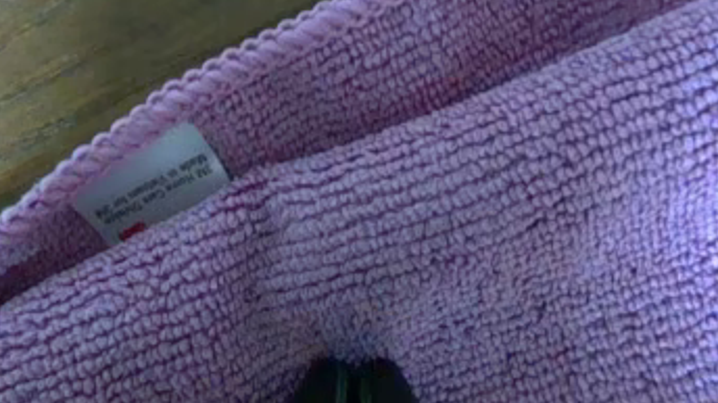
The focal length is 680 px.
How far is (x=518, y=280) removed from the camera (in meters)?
0.088

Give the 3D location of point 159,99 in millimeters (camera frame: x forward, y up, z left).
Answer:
(89, 14, 27)

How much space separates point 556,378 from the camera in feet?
0.295

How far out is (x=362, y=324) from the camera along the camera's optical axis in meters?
0.090

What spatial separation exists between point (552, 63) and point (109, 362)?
7.0cm

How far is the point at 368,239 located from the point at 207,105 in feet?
0.092

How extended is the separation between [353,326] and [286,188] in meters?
0.020

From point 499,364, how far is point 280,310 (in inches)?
1.16

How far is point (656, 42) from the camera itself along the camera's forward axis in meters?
0.082

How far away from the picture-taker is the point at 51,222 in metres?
0.090

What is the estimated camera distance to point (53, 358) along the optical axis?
0.085 meters

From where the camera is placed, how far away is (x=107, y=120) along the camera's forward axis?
0.099 meters

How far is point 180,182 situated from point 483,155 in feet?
0.133

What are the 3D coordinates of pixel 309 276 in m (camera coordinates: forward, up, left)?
(0.088, -0.009, 0.006)

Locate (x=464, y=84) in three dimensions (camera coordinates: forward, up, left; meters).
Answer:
(0.093, 0.016, -0.014)

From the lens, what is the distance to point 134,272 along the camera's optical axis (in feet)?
0.284

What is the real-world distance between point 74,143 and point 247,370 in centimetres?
4.3

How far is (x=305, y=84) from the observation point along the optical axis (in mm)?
92
